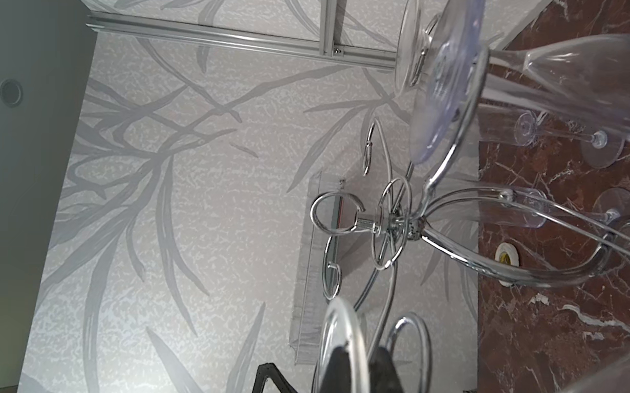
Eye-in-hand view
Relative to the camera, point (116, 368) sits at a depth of 0.81 m.
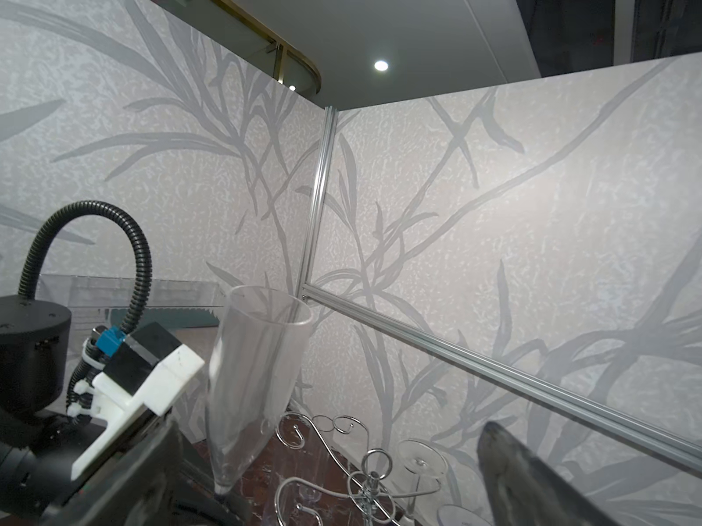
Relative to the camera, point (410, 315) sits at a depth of 0.78 m.
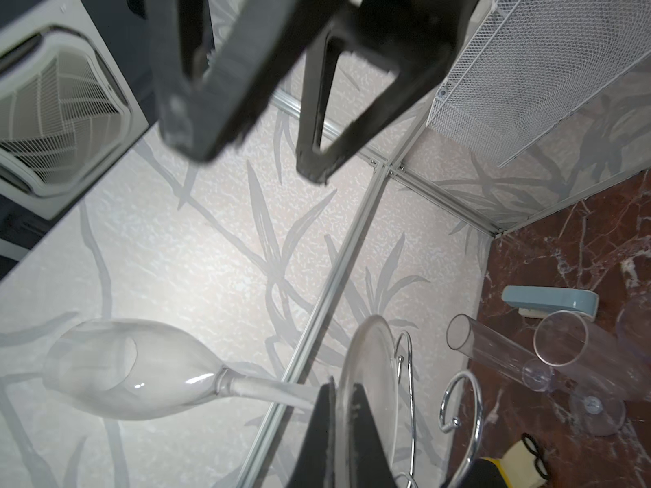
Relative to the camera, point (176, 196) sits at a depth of 0.67 m.
